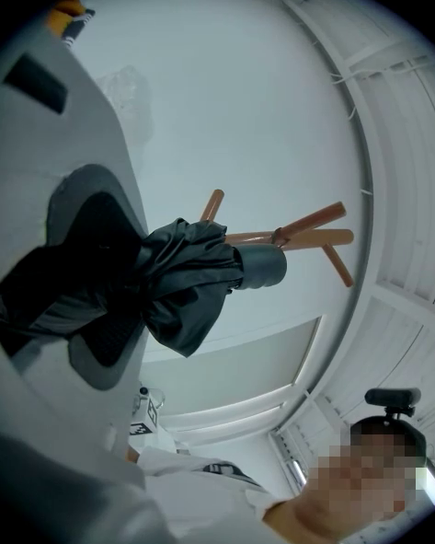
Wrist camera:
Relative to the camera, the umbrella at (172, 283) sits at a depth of 91 millimetres.
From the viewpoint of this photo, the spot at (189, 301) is 93 millimetres away.
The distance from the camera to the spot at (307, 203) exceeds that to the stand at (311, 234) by 470 millimetres.
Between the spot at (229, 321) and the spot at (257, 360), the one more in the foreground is the spot at (229, 321).
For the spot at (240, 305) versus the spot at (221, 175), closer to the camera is the spot at (221, 175).
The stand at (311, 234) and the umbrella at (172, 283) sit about 216 millimetres from each other.
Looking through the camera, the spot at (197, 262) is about 98 millimetres away.
